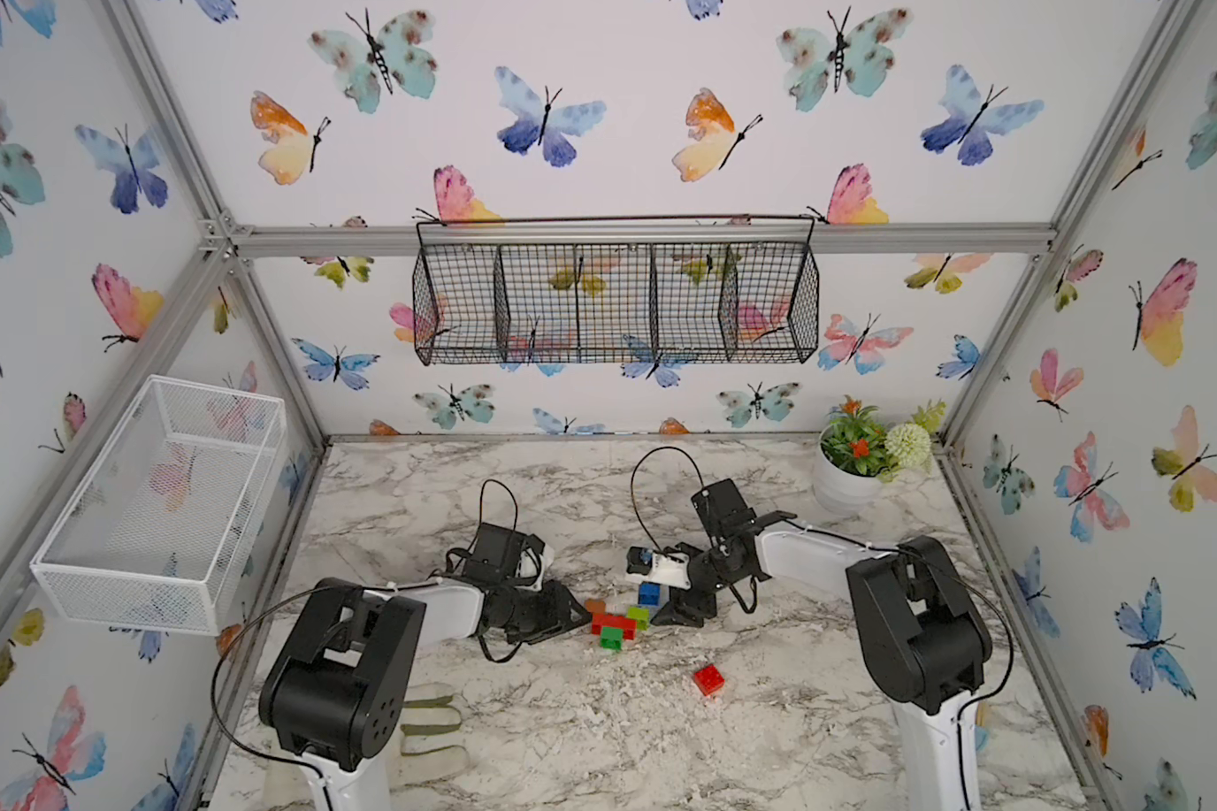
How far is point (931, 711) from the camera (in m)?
0.586
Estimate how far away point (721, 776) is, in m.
0.856
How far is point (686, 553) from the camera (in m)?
0.955
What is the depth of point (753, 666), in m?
0.951
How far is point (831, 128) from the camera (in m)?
0.861
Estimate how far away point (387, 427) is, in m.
1.271
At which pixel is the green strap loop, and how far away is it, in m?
(424, 728), 0.890 m
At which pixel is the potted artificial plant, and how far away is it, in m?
(859, 450), 1.003 m
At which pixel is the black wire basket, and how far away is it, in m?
(515, 290), 1.002 m
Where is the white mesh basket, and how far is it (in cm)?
(172, 505), 88.0 cm
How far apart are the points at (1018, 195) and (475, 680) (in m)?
1.021
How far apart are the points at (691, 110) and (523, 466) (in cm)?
61.4
